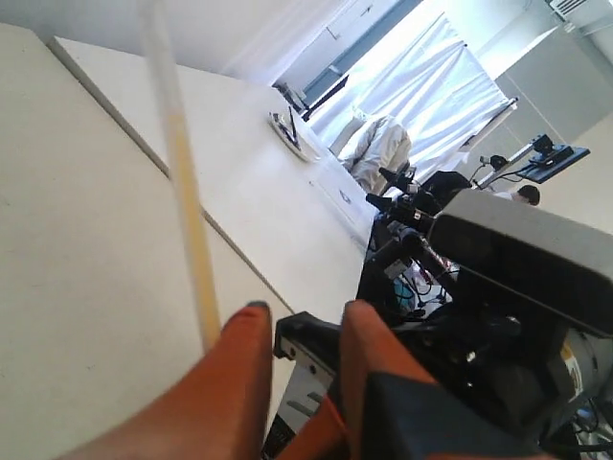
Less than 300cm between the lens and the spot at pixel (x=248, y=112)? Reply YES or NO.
YES.

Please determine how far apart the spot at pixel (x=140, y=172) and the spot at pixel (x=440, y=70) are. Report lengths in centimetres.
Going straight from the spot at pixel (x=140, y=172) to the spot at pixel (x=440, y=70) covers 275.8cm.

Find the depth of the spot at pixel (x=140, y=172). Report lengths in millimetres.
In camera coordinates, the spot at pixel (x=140, y=172) has a depth of 661mm.

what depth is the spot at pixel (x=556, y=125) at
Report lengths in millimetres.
In camera coordinates, the spot at pixel (x=556, y=125) has a depth of 4204mm.

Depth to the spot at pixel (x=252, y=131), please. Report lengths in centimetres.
The spot at pixel (x=252, y=131) appears at a camera distance of 122.4cm.

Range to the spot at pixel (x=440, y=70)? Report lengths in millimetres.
The z-distance from the camera to the spot at pixel (x=440, y=70) is 3048mm.

